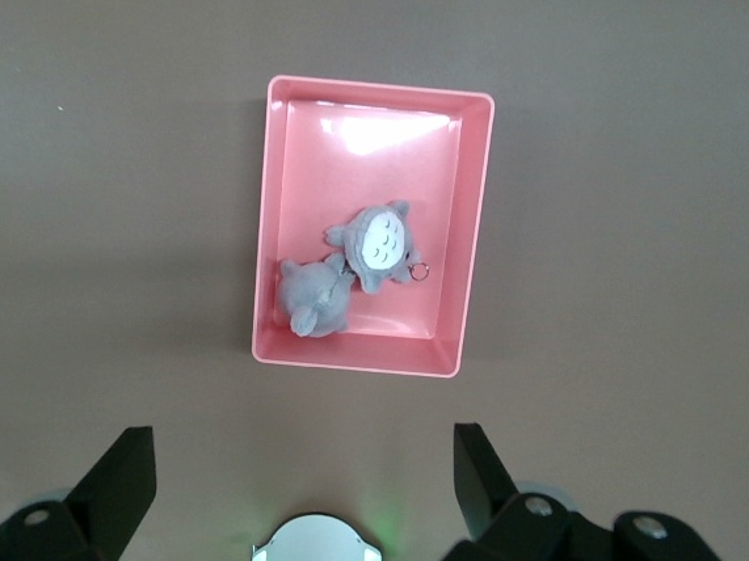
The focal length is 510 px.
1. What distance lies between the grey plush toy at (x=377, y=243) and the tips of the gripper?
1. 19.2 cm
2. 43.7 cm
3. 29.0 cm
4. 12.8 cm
2
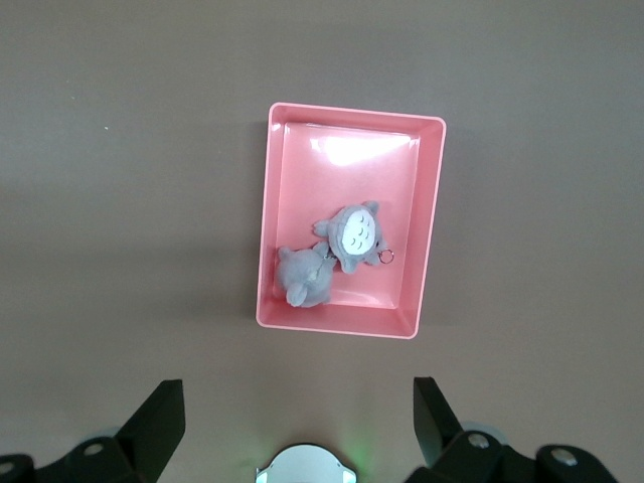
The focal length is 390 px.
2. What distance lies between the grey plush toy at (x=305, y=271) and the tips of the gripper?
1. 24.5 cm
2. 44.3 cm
2
